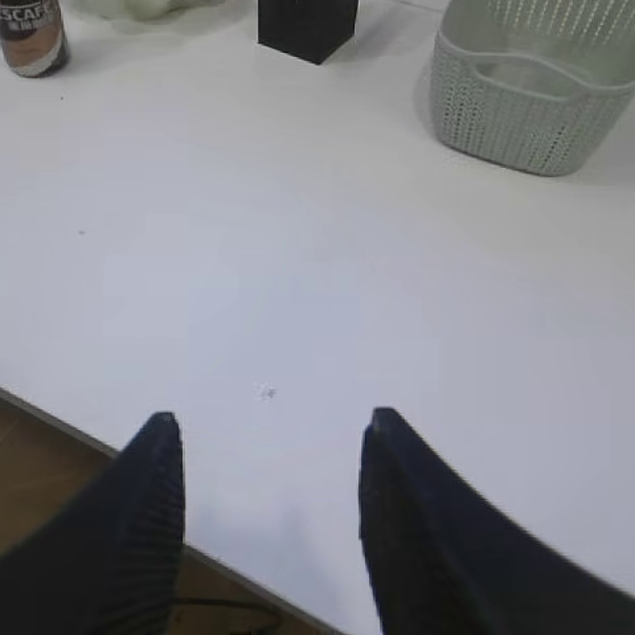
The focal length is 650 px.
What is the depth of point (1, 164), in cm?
51.5
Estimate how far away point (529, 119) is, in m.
0.479
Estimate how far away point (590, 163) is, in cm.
52.9
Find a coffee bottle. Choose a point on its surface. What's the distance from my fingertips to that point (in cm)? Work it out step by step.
Where the fingertips would meet: pixel (268, 428), depth ≈ 12.1 cm
Coffee bottle: pixel (29, 27), depth ≈ 55.8 cm
Forward = object depth − fingertip depth = 55.8 − 12.1 = 43.7 cm
Right of the fingertips ≈ -20.8 cm
Down from the fingertips ≈ -25.1 cm
Total distance = √(forward² + right² + down²) = √(43.7² + (-20.8)² + (-25.1)²) = 54.5 cm
